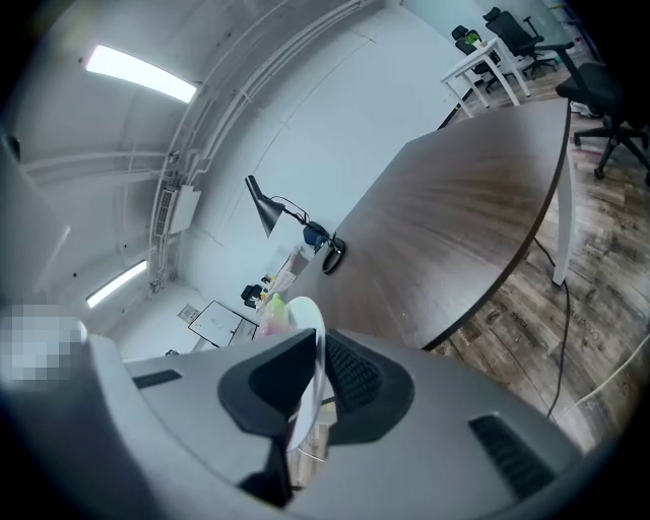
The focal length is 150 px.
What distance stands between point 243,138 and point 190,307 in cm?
410.0

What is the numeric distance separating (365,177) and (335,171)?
506 mm

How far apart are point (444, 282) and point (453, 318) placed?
5.7 centimetres

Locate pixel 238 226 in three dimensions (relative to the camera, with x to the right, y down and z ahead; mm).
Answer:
(-1713, -613, 2819)

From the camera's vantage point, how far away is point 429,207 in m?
0.304

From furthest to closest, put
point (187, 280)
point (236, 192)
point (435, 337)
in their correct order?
point (187, 280), point (236, 192), point (435, 337)

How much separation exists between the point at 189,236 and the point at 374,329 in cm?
424.6

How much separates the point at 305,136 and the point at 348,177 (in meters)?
1.006

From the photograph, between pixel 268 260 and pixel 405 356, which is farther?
pixel 268 260

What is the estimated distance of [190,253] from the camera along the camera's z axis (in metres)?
3.103

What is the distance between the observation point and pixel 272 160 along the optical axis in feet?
7.638

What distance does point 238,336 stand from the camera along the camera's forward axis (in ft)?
10.902

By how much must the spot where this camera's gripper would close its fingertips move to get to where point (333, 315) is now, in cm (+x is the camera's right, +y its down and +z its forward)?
(3.4, 10.8, 30.4)

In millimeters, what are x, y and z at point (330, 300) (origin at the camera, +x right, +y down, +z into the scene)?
(22, 136, 478)

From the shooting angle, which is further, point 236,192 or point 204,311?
point 204,311

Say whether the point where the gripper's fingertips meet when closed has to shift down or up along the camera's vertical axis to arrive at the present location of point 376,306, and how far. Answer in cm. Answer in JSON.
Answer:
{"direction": "down", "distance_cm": 4.5}

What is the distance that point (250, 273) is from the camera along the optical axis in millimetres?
3232

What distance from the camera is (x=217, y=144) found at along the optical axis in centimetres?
186.3

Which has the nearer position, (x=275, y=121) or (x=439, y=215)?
(x=439, y=215)

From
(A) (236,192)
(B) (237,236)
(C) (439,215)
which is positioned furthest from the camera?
(B) (237,236)

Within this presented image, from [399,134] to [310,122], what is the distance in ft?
4.931

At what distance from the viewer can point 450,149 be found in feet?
1.046

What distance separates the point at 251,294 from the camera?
3199 mm

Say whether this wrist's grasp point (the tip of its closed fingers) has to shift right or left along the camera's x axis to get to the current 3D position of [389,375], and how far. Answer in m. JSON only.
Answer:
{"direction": "right", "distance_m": 0.034}

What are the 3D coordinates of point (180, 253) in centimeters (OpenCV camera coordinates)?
(-368.6, -10.6, 310.1)

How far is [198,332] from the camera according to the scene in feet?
8.224

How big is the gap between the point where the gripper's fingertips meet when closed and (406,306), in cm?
19.1
